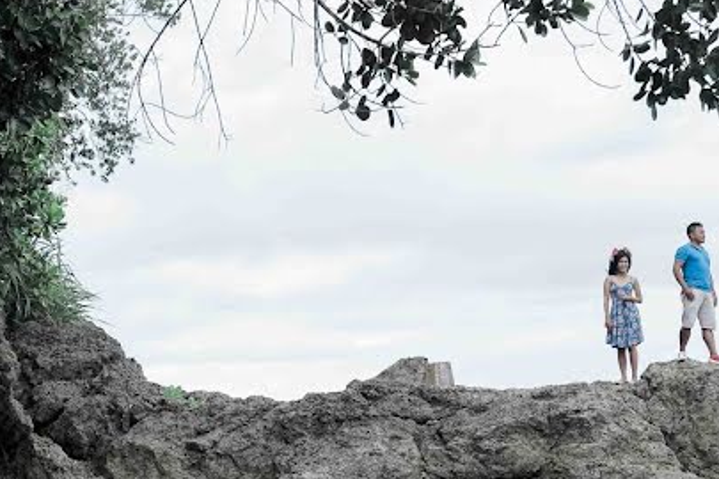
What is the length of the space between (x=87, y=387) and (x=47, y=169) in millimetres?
4707

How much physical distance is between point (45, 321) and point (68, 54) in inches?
294

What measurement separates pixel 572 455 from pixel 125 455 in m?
4.80

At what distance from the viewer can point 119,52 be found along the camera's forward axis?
2347cm

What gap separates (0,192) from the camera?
532 inches

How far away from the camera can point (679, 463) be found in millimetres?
17092

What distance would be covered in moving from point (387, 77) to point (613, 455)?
28.9ft

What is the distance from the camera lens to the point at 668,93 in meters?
8.24

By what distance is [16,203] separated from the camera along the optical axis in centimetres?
1451

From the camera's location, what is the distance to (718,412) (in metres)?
17.6

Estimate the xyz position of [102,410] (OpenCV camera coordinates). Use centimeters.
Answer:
(-280, 186, 1712)

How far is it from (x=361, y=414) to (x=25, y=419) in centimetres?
439

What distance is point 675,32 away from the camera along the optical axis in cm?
808

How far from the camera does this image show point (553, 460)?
16.9 m

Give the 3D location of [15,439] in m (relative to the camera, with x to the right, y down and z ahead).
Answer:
(-3.23, 1.88, 14.75)

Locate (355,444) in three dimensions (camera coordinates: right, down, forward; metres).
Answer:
(-0.04, 2.24, 17.35)

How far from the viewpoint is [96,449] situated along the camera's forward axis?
1700 centimetres
